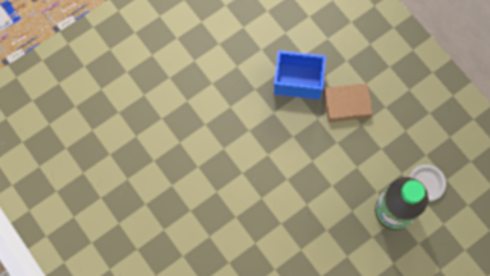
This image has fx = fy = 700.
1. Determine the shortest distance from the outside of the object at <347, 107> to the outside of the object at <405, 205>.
128 millimetres
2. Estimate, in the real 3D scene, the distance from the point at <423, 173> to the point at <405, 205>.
154 millimetres
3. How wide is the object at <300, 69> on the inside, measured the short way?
51 millimetres
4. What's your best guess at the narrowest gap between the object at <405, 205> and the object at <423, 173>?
8 millimetres
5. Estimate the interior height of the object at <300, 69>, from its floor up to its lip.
46 millimetres
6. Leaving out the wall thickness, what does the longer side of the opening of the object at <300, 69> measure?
72 millimetres
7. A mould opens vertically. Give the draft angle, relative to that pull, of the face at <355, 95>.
90 deg
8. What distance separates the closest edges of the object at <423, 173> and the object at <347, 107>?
111 millimetres
